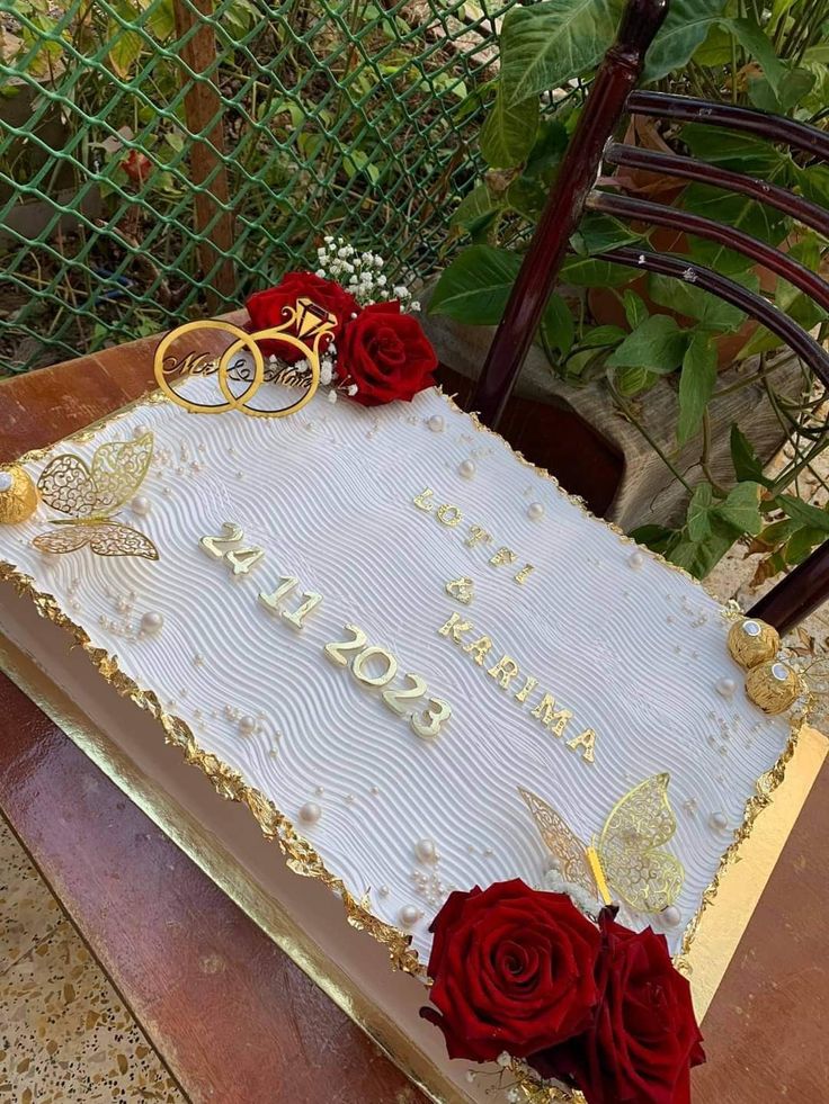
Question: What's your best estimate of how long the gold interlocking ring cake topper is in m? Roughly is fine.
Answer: approximately 0.11 m

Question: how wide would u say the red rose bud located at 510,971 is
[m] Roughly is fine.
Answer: approximately 0.09 m

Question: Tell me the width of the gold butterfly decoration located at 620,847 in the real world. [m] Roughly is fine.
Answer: approximately 0.08 m

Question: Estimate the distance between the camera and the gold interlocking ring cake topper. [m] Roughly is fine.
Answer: approximately 0.68 m

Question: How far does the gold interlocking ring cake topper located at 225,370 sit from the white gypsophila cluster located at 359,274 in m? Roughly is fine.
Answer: approximately 0.15 m

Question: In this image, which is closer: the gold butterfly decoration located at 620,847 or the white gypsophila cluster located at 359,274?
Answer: the gold butterfly decoration

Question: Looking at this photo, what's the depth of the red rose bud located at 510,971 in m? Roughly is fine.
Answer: approximately 0.50 m

